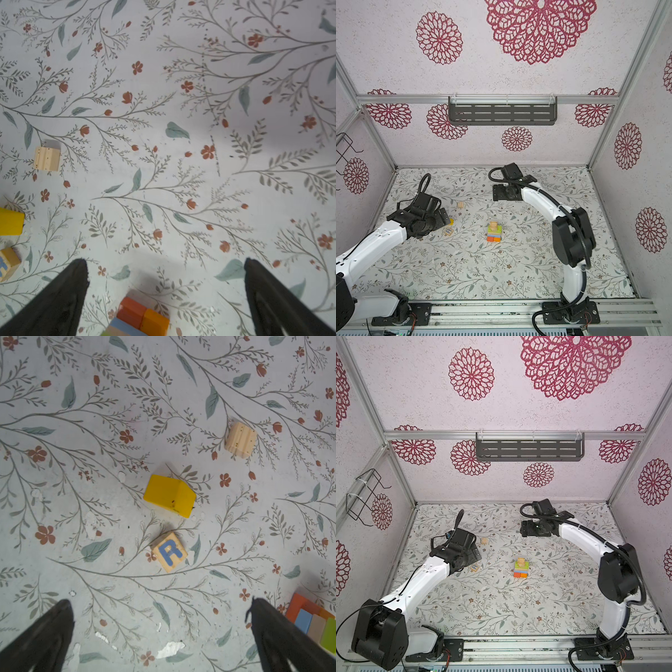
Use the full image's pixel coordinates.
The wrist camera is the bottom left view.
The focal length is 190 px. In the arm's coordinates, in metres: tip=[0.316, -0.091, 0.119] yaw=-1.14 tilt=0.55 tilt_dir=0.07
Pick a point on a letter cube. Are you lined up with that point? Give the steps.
Letter cube: at (169, 551)
Where the gripper would land: (140, 557)
Offset right in the picture ~ 0.029 m
Offset up in the picture ~ 0.008 m
Picture right, in the arm's axes = (cos(yaw), sin(yaw)) = (cos(-1.14), sin(-1.14)) = (0.418, -0.909)
Picture up, in the arm's axes = (-sin(yaw), cos(yaw)) = (0.909, 0.418)
Move = offset right * picture right + offset up * picture up = 0.029 * (0.418, -0.909) + 0.008 * (0.909, 0.418) = (0.019, -0.023) m
Goal = tip + move = (0.316, -0.091) + (0.019, -0.023) = (0.335, -0.114) m
Distance to move = sqrt(0.019**2 + (-0.023)**2) = 0.030 m
Lined up (within 0.02 m)? 0.030 >= 0.02, so no
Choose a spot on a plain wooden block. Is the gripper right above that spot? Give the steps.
Plain wooden block: at (239, 441)
Where the gripper would land: (140, 557)
Offset right in the picture ~ 0.117 m
Offset up in the picture ~ 0.125 m
Picture right, in the arm's axes = (cos(yaw), sin(yaw)) = (cos(-1.14), sin(-1.14)) = (0.418, -0.909)
Picture up, in the arm's axes = (-sin(yaw), cos(yaw)) = (0.909, 0.418)
Move = offset right * picture right + offset up * picture up = 0.117 * (0.418, -0.909) + 0.125 * (0.909, 0.418) = (0.163, -0.054) m
Goal = tip + move = (0.316, -0.091) + (0.163, -0.054) = (0.479, -0.145) m
Distance to move = sqrt(0.163**2 + (-0.054)**2) = 0.172 m
Lined up (within 0.02 m)? 0.172 >= 0.02, so no
